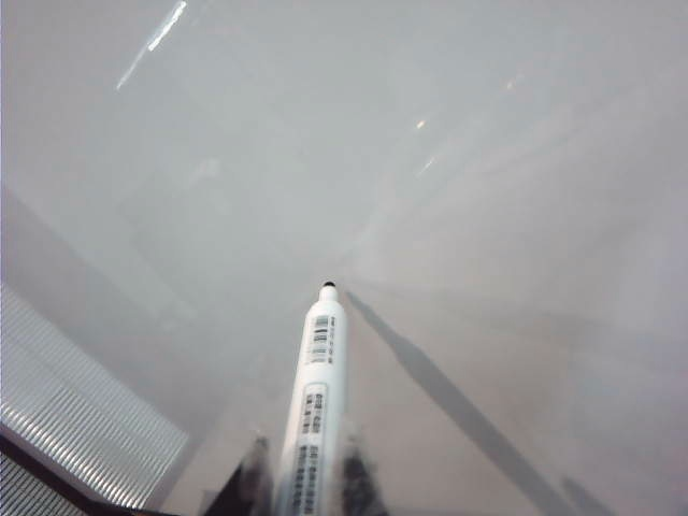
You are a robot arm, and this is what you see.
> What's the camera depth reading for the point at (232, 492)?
83 mm
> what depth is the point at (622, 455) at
196 mm
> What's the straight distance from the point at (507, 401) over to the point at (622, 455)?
48 mm
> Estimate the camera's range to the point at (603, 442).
195 mm
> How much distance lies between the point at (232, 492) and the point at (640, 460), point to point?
179 mm
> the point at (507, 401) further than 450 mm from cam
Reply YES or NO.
NO
